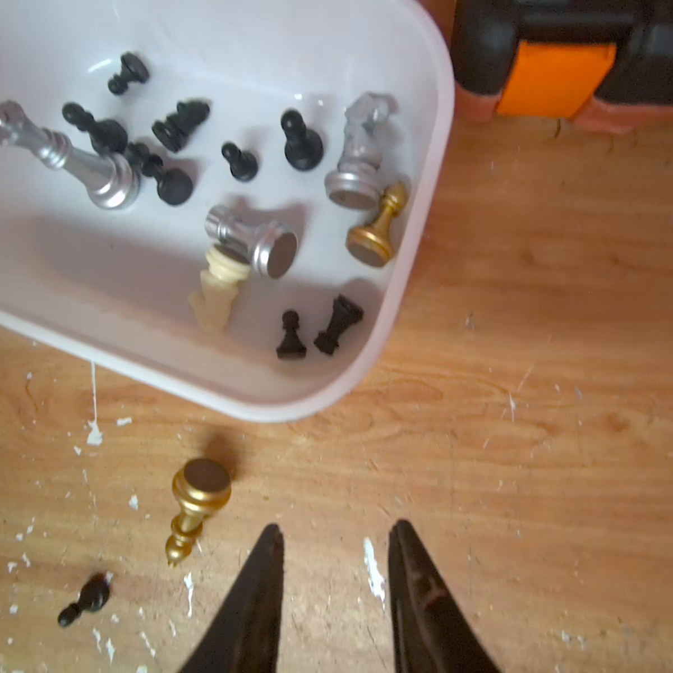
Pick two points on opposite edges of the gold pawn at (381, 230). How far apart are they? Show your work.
Physical span ≈ 3.7 cm
Edge pixels: (358, 259), (406, 202)
Apparent span = sqrt((406 - 358)^2 + (259 - 202)^2) = 75 px
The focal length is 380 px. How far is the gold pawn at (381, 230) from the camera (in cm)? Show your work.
Depth = focal length * physical span / apparent span = 380 * 3.7 / 75 = 18.7 cm
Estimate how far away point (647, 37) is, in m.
0.135
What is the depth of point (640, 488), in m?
0.175
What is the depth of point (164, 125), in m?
0.210
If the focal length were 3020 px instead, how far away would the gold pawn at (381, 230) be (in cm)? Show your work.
Depth = focal length * physical span / apparent span = 3020 * 3.7 / 75 = 149.0 cm
